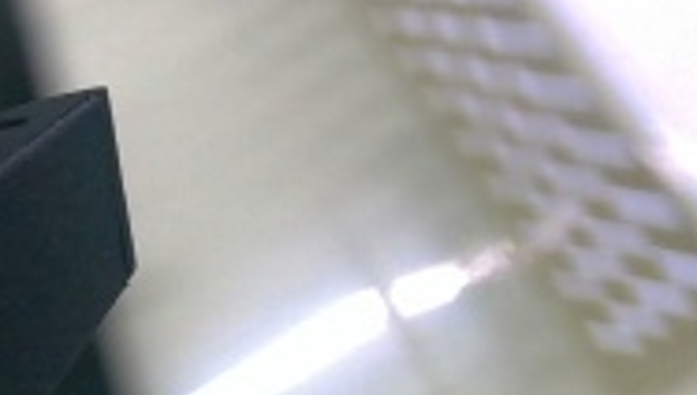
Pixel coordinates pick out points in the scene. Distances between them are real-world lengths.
Query: What's the as-the-crow-flies distance from the point at (191,370) to the point at (91,24)?
Result: It's about 10.8 centimeters.
Query: Is the point at (508,285) nearer the camera than the point at (206,13) is?
Result: Yep.
Query: Depth to the point at (426,285), please.
Result: Its depth is about 21.5 centimeters.
Query: Identify the one closer to the camera: the point at (91,24) or the point at (191,370).
Result: The point at (191,370) is nearer the lens.
Query: What distance is the point at (456,132) from the camera at?
Result: It's about 22.8 centimeters away.
Query: depth from camera for the point at (482,147)
Result: Approximately 21.9 centimeters.
Query: If you stretched a string from the point at (426,285) straight to the point at (206,13), how long would it be?
Result: roughly 10.8 centimeters
